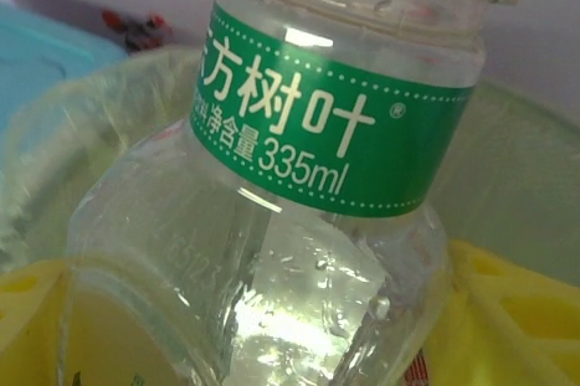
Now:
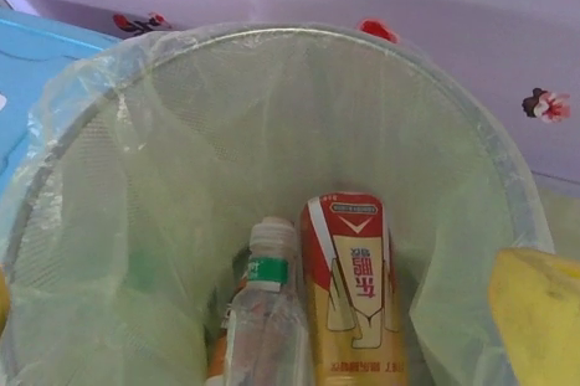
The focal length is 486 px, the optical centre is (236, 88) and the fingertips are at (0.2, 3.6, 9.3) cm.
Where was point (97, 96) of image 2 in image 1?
[88, 136]
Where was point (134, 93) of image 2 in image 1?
[141, 134]
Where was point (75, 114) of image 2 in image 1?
[52, 166]
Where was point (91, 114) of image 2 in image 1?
[77, 165]
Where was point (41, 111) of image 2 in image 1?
[4, 155]
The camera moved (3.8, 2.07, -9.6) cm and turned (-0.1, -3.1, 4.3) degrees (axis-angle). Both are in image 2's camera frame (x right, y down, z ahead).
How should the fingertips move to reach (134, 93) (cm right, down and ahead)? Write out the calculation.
Same point in image 1: (141, 134)
Lens distortion: small
Corrected for the turn = (141, 134) rotated by (0.1, 3.1, -4.3) degrees = (172, 139)
Shift in y = 139 - 93 = 46 px
Pixels from centre = 139 - 88 = 51 px
Depth = (focal length * move down - pixels from centre * move ahead) / shift = (486 * 2.07 - 51 * (-9.6)) / 46 = (1006.02 - (-489.6)) / 46 = 1495.62 / 46 = 32.5 cm
Right of the camera = (x - centre x) * depth / focal length = (134 - 236) * 32.5 / 486 = -6.8 cm
Down from the camera = (y - centre y) * depth / focal length = (93 - 88) * 32.5 / 486 = 0.3 cm
From the fingertips = (right, down, depth) - fingertips = (-6.8, 0.3, 32.5) - (0.2, 3.6, 9.3) = (-7.0, -3.3, 23.2) cm
Between the fingers? no
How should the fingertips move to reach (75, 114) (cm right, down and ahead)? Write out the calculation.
Same point in image 1: (52, 166)
Lens distortion: small
Corrected for the turn = (52, 166) rotated by (0.1, 3.1, -4.3) degrees = (88, 176)
Shift in y = 176 - 114 = 62 px
Pixels from centre = 176 - 88 = 88 px
Depth = (focal length * move down - pixels from centre * move ahead) / shift = (486 * 2.07 - 88 * (-9.6)) / 62 = (1006.02 - (-844.8)) / 62 = 1850.82 / 62 = 29.9 cm
Right of the camera = (x - centre x) * depth / focal length = (75 - 236) * 29.9 / 486 = -9.9 cm
Down from the camera = (y - centre y) * depth / focal length = (114 - 88) * 29.9 / 486 = 1.6 cm
From the fingertips = (right, down, depth) - fingertips = (-9.9, 1.6, 29.9) - (0.2, 3.6, 9.3) = (-10.1, -2.0, 20.6) cm
Between the fingers? no
